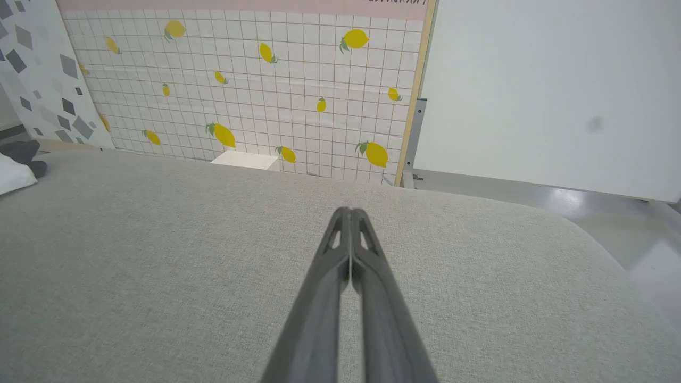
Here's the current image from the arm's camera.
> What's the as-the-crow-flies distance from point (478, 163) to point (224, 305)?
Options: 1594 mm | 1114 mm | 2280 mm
1114 mm
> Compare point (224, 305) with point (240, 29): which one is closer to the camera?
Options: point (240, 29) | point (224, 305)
point (224, 305)
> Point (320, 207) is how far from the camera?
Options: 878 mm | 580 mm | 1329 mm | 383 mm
383 mm
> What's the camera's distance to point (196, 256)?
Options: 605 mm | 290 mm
290 mm
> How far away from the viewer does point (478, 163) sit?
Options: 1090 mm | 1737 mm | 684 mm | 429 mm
1090 mm
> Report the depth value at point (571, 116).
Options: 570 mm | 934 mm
934 mm
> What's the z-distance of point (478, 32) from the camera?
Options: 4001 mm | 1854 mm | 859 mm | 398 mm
859 mm
